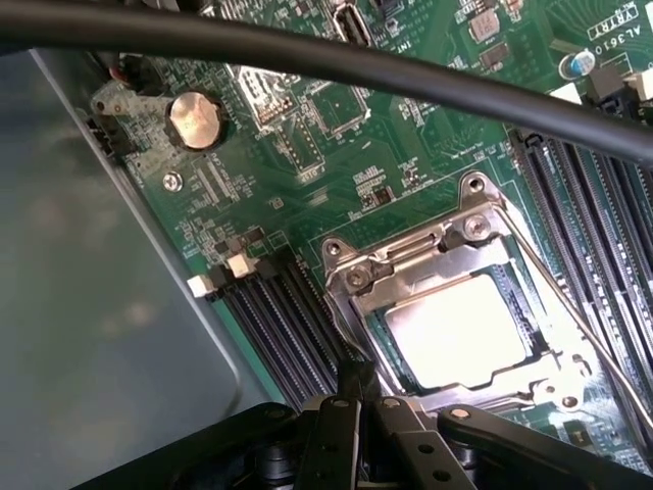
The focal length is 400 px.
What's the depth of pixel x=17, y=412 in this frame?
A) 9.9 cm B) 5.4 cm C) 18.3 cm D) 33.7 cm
A) 9.9 cm
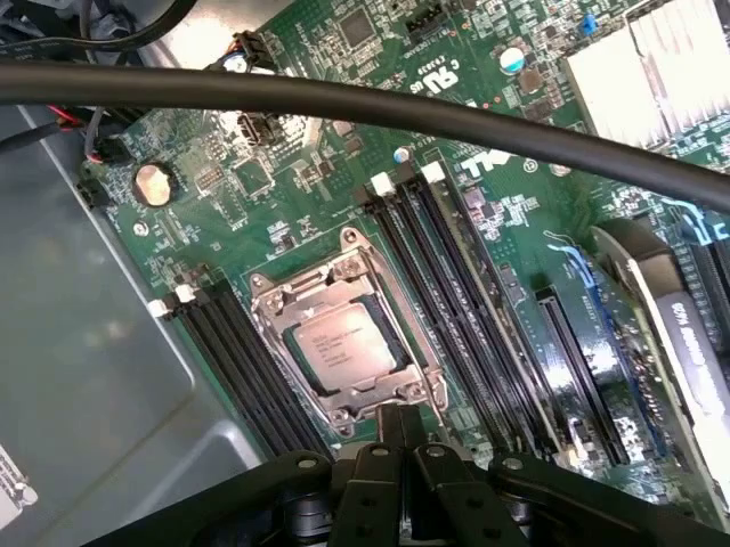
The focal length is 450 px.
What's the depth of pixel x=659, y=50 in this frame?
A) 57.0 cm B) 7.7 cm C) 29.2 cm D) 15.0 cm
D) 15.0 cm
